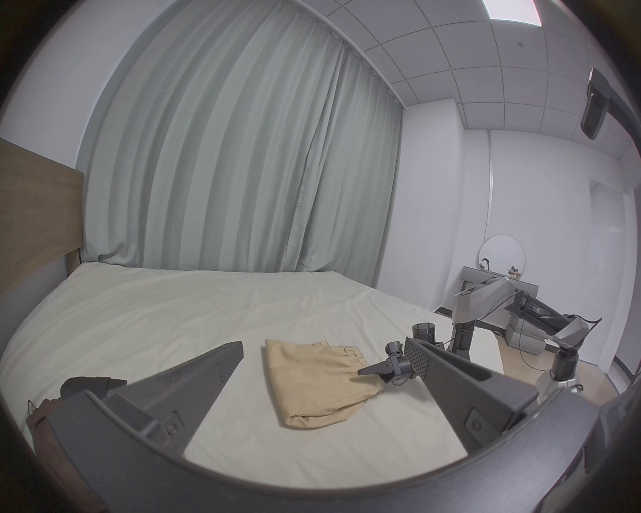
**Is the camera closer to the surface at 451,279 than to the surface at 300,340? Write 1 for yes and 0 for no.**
0

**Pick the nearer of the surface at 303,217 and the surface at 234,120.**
The surface at 234,120.

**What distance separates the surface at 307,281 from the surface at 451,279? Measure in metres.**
2.13 metres.

